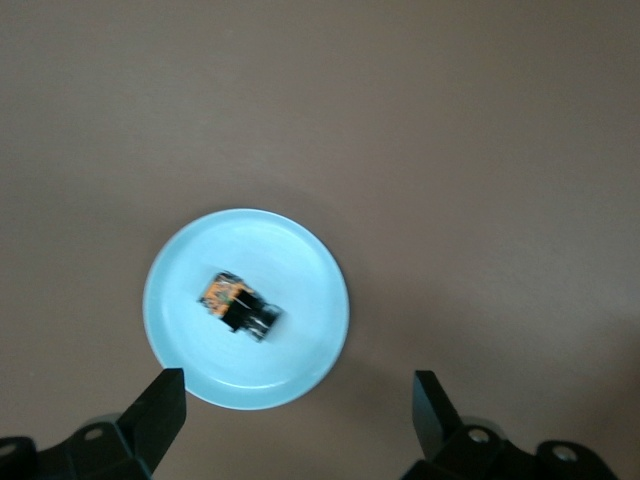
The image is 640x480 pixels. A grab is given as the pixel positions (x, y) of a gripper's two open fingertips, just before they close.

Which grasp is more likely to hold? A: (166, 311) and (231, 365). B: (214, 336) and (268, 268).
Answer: B

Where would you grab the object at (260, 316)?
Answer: [[224, 329], [260, 280]]

